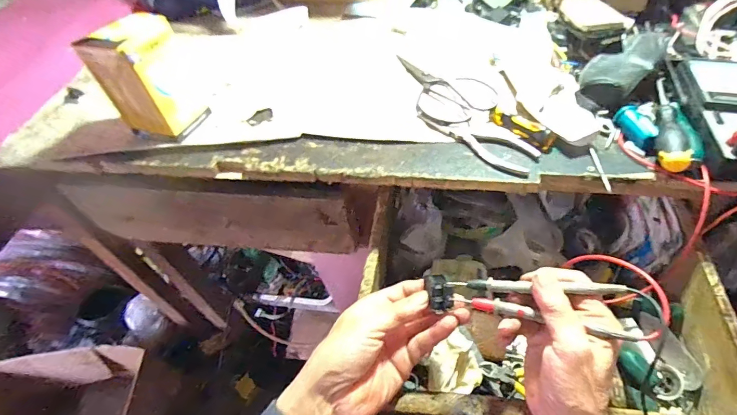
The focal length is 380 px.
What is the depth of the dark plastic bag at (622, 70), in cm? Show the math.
Edge pixels: (656, 30), (585, 108)
Physical size: about 13.3 cm
Apparent size = sqrt((656 - 585)^2 + (108 - 30)^2) = 105 px
Distance from the camera = focal length * physical size / apparent size = 380 * 13.3 / 105 = 48.1 cm
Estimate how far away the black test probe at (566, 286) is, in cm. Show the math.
Edge pixels: (446, 284), (636, 289)
Physical size: about 16.3 cm
Apparent size = sqrt((636 - 446)^2 + (289 - 284)^2) = 190 px
Distance from the camera = focal length * physical size / apparent size = 380 * 16.3 / 190 = 32.6 cm
